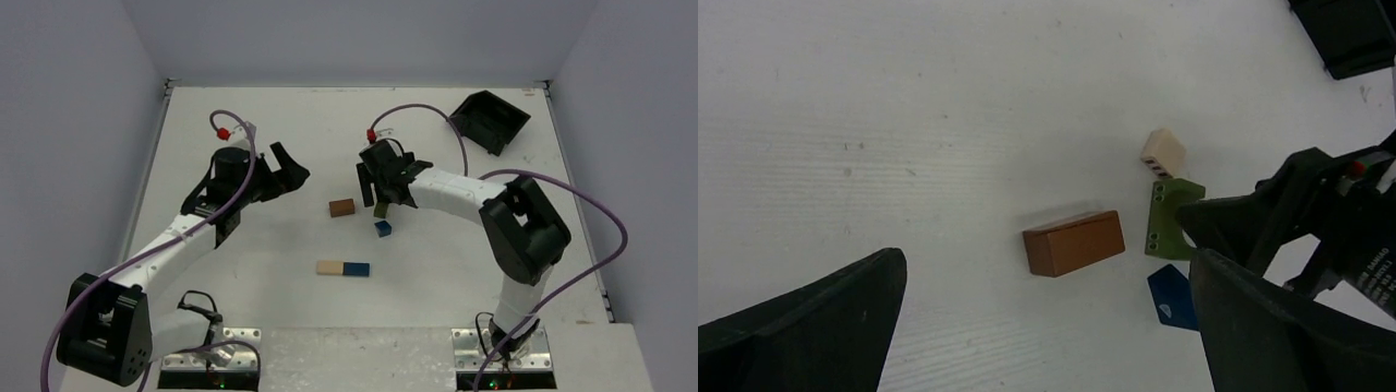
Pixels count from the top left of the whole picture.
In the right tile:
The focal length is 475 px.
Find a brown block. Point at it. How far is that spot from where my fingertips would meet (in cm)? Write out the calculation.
Where the fingertips would meet: pixel (1042, 282), depth ≈ 14.8 cm
Brown block: pixel (1073, 243), depth ≈ 30.0 cm
Ahead = object depth - fingertip depth = 30.0 - 14.8 = 15.2 cm
Right of the fingertips ≈ 1.1 cm
Down from the fingertips ≈ 0.0 cm
Total distance = √(ahead² + right² + down²) = √(15.2² + 1.1² + 0.0²) = 15.2 cm
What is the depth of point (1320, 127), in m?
0.555
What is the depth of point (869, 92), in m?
0.261
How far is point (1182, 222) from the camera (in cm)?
34.1
